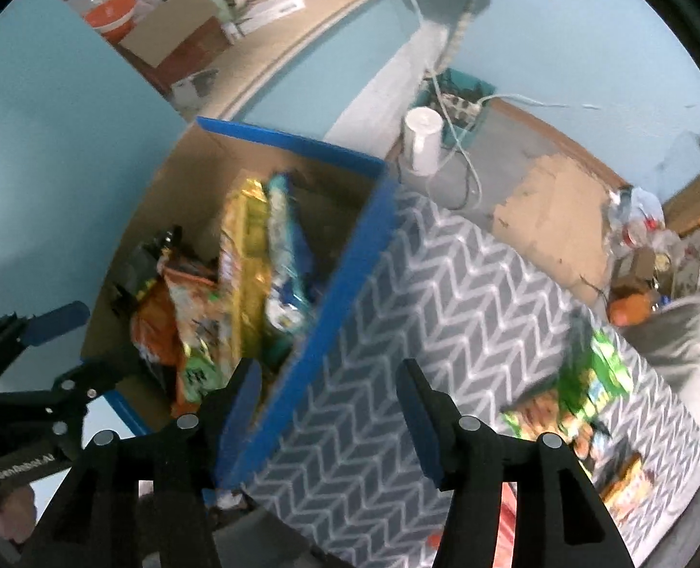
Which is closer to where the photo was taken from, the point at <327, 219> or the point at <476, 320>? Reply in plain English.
In this photo, of the point at <327, 219> and the point at <476, 320>, the one closer to the camera is the point at <476, 320>.

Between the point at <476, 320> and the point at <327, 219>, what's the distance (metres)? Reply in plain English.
The distance separating the point at <476, 320> and the point at <327, 219> is roughly 0.186 m.

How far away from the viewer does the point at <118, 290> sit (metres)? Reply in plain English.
The point at <118, 290> lies at roughly 0.215 m from the camera.

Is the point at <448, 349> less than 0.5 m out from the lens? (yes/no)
yes

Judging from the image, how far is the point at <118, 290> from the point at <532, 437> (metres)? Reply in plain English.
The direct distance between the point at <118, 290> and the point at <532, 437> works out to 0.413 m.

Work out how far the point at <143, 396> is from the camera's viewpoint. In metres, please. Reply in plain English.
From the viewpoint of this photo, the point at <143, 396> is 0.245 m away.

